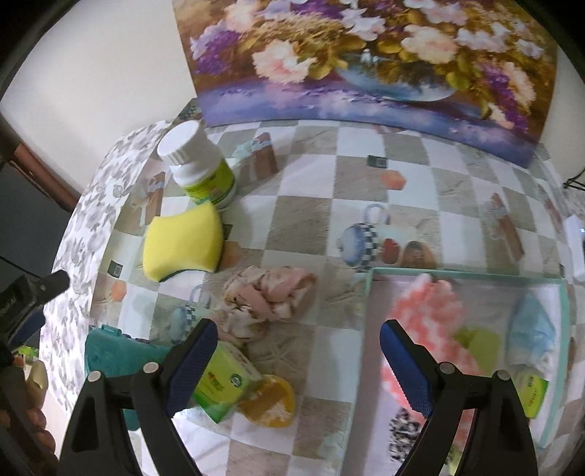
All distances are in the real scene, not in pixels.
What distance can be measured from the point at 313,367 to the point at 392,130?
32.2 cm

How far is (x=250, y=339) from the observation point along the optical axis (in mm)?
193

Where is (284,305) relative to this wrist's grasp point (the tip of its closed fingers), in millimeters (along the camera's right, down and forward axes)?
(-11, 3, 54)

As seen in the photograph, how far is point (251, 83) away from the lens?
0.848 feet

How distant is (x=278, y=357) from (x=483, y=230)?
0.881 ft

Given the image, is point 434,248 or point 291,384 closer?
point 291,384

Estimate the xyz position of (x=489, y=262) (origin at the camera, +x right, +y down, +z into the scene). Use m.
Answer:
(0.219, 0.006, 0.185)

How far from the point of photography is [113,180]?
34.5 cm

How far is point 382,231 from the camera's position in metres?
0.218

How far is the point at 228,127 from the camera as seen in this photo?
1.068ft

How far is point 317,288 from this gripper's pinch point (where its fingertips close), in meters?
0.082

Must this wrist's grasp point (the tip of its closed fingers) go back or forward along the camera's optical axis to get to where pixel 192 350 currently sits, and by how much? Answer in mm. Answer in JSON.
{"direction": "back", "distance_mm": 49}

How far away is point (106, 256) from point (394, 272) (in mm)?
365

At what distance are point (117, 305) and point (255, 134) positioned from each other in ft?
1.056

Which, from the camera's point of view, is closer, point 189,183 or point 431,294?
point 431,294

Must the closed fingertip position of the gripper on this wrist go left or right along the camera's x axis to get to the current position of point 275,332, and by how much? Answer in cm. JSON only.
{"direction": "left", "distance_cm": 2.1}

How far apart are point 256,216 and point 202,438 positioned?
0.845ft

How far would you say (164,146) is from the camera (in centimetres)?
17.2

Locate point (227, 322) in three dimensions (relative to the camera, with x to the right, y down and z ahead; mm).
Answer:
(-63, 58, 191)

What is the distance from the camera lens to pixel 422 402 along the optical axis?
0.197 feet

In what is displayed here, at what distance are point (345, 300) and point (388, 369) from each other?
0.245 ft

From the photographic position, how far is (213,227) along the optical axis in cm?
21.9

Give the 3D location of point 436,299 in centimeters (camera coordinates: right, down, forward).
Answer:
(11.0, 3.3, 14.9)

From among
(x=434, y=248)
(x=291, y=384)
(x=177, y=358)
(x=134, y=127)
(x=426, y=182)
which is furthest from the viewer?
(x=134, y=127)

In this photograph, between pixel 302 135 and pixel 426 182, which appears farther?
pixel 302 135

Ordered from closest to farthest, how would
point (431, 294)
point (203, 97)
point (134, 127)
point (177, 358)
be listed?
point (177, 358)
point (431, 294)
point (203, 97)
point (134, 127)

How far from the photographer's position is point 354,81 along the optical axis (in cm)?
23.0
